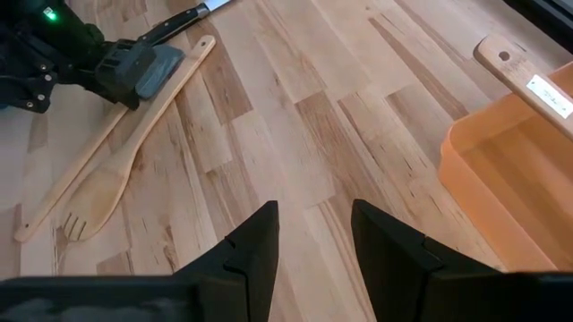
The wooden handle: move left or right to align with the gripper?
left
Quick check: if the gripper pushes 0.3 m straight ahead, do the fingertips go beyond the slotted wooden turner? Return a boolean.
true
The slotted wooden turner stays where it is. Does the orange shallow tray at (510, 165) need to be moved left or right to reach it?
left
is the wooden handle down or up from the orange shallow tray at (510, 165) in the frame
up
